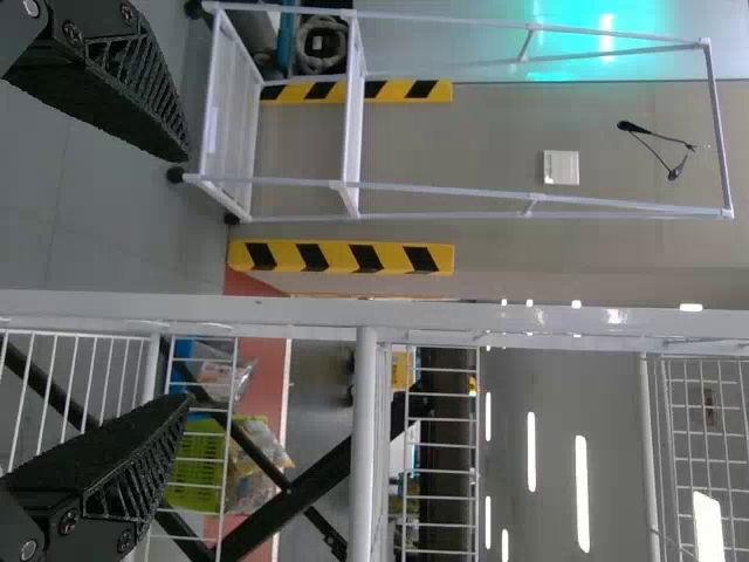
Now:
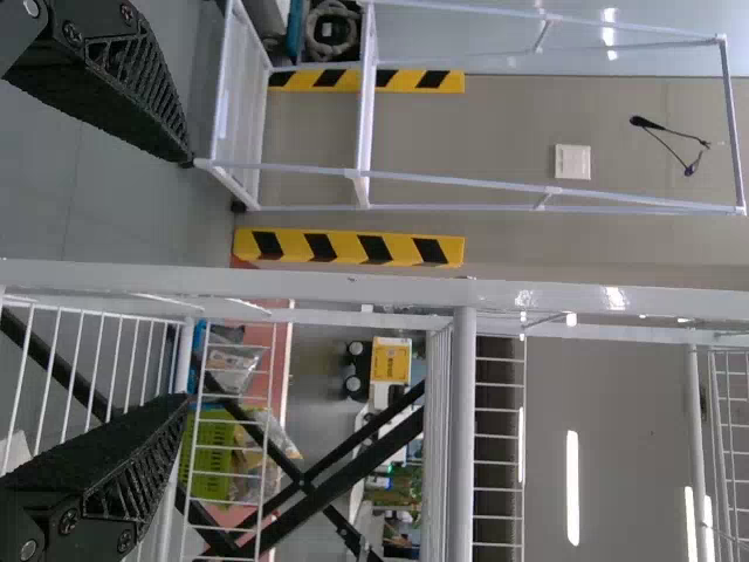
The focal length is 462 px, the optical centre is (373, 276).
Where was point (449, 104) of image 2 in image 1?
[438, 114]
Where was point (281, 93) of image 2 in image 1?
[273, 106]
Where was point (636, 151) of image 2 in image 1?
[623, 156]
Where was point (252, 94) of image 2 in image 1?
[242, 108]
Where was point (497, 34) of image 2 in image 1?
[484, 43]
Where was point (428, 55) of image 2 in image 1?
[415, 65]
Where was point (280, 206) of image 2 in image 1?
[272, 217]
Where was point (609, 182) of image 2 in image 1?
[597, 187]
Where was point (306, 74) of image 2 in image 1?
[297, 87]
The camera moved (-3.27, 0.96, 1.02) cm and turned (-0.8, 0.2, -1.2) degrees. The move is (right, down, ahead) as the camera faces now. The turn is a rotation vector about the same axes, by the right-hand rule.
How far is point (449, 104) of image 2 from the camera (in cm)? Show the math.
In image 1: (438, 114)
Lens distortion: small
Corrected for the turn = (438, 114) rotated by (0.8, -0.2, 1.2) degrees = (440, 108)
Disparity in x = 440 - 449 = -9 px, too small to triangulate
Depth ≈ 164.5 cm
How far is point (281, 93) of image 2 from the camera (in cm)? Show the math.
In image 1: (273, 106)
Lens distortion: small
Corrected for the turn = (273, 106) rotated by (0.8, -0.2, 1.2) degrees = (274, 96)
Disparity in x = 274 - 281 = -7 px, too small to triangulate
Depth ≈ 171.4 cm
